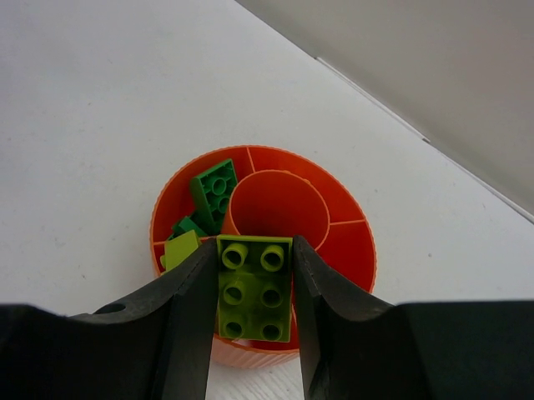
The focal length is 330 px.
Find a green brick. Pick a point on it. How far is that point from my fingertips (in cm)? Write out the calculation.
Where the fingertips would meet: pixel (257, 245), depth ≈ 14.9 cm
Green brick: pixel (254, 262), depth ≈ 13.7 cm
Forward = object depth - fingertip depth = 13.7 - 14.9 = -1.2 cm
Right of the fingertips ≈ -0.1 cm
Down from the fingertips ≈ 0.6 cm
Total distance = sqrt(forward^2 + right^2 + down^2) = sqrt((-1.2)^2 + (-0.1)^2 + 0.6^2) = 1.3 cm
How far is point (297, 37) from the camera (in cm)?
55.7
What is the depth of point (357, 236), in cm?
24.1
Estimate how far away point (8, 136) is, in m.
0.313
